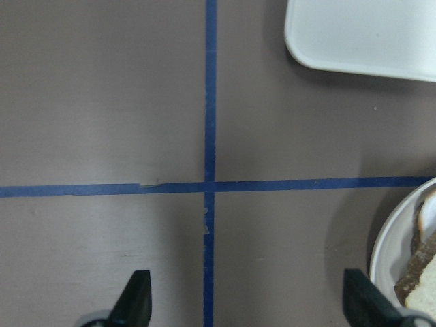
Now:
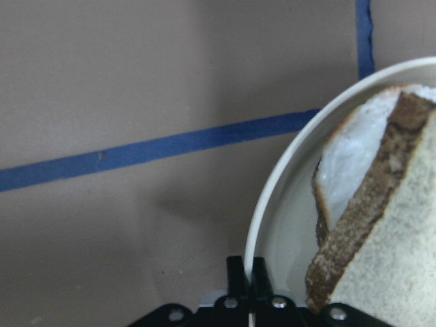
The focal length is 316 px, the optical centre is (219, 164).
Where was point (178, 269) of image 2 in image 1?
[325, 247]
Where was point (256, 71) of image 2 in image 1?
[387, 149]
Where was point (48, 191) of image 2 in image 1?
[273, 193]
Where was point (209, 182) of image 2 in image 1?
[351, 202]
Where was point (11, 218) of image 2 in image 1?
[253, 203]
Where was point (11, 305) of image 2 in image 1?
[239, 248]
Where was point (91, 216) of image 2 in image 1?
[290, 209]
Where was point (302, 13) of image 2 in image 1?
[416, 123]
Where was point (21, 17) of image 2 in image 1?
[286, 111]
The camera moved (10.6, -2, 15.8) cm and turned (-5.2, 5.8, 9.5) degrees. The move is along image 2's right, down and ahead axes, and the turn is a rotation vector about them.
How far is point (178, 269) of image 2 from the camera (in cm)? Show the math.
In image 1: (325, 247)
Lens distortion: small
Without the rotation = (325, 247) rotated by (5.2, -5.8, -9.5) degrees = (298, 200)
Parallax in x = 298 - 178 = 120 px
Pixels from centre = 298 - 219 = 79 px
Depth = (focal length * move right - pixels from centre * move ahead) / parallax = (316 * 10.6 - 79 * 15.8) / 120 = (3349.6 - 1248.2) / 120 = 2101.4 / 120 = 17.5 cm
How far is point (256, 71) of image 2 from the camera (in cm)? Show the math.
In image 1: (387, 149)
Lens distortion: small
Without the rotation = (387, 149) rotated by (5.2, -5.8, -9.5) degrees = (343, 97)
Parallax in x = 343 - 256 = 87 px
Pixels from centre = 343 - 219 = 124 px
Depth = (focal length * move right - pixels from centre * move ahead) / parallax = (316 * 10.6 - 124 * 15.8) / 87 = (3349.6 - 1959.2) / 87 = 1390.4 / 87 = 16.0 cm
